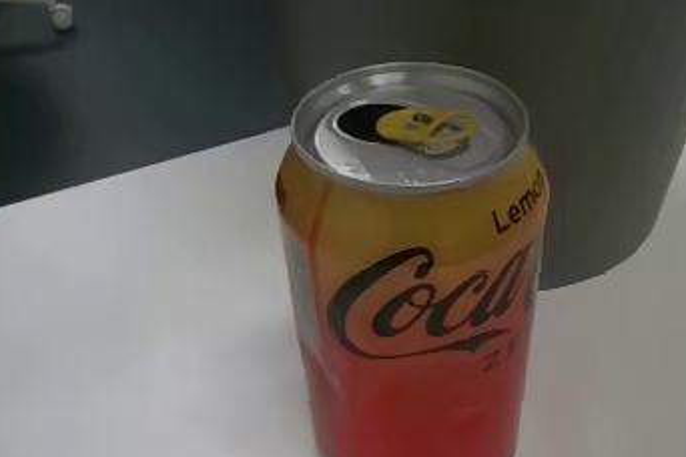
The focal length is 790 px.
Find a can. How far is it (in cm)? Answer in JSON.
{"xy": [414, 291], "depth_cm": 17.2}
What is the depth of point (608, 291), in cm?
31.8
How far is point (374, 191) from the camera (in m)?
0.164
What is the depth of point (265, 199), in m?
0.365
